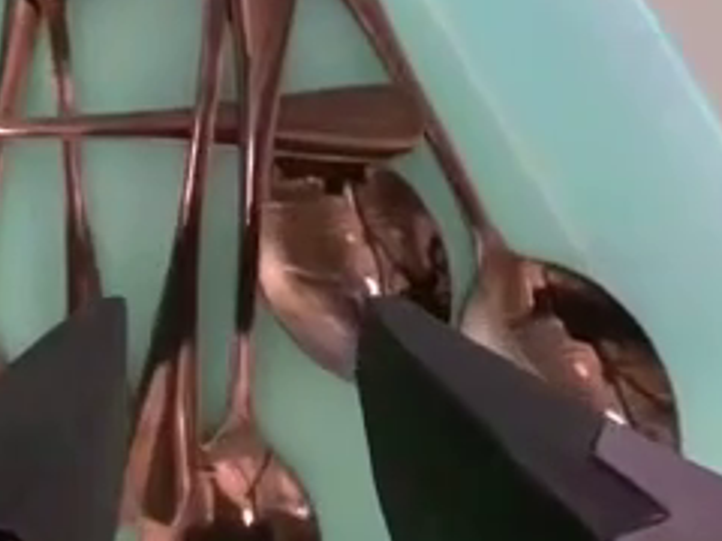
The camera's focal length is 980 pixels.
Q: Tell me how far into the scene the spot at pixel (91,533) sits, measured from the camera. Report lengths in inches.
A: 3.2 inches.
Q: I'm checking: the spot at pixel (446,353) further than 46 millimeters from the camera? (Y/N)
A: Y.
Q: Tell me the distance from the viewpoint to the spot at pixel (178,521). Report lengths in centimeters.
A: 20.3 centimeters.
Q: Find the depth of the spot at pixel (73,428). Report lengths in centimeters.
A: 7.2 centimeters.
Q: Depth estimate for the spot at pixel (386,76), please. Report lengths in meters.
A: 0.223 meters.
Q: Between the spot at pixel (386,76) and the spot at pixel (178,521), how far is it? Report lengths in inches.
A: 4.2 inches.
